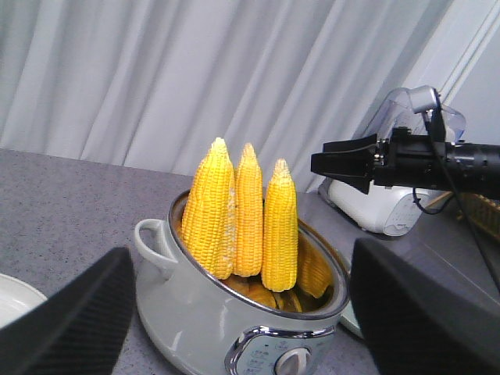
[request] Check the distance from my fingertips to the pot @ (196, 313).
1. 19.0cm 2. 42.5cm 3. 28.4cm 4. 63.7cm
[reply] 3
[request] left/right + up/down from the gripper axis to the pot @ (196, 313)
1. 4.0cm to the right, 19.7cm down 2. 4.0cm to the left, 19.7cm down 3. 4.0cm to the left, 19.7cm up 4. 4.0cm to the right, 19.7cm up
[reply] 2
